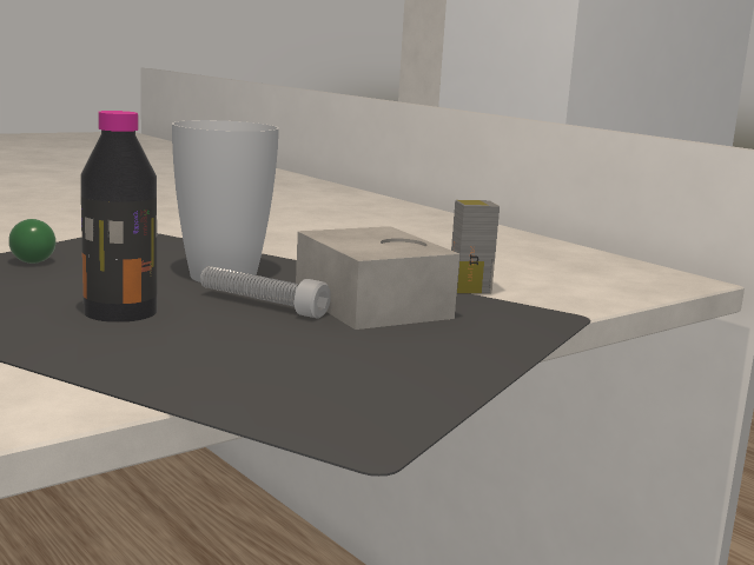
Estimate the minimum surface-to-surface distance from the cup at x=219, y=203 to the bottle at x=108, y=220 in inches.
2.7

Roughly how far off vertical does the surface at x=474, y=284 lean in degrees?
0

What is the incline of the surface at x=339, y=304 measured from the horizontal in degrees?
90

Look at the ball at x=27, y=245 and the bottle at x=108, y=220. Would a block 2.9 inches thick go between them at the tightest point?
Yes

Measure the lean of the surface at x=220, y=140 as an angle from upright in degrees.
1

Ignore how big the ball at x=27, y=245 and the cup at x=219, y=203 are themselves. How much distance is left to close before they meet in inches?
5.0

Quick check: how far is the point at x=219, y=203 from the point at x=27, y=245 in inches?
7.7

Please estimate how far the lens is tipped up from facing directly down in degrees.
75

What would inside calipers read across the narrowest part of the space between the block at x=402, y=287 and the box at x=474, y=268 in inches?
1.9

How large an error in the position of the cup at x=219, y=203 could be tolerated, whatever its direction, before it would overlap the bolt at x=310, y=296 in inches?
0.8

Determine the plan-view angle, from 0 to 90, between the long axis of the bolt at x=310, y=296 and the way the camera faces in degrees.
63

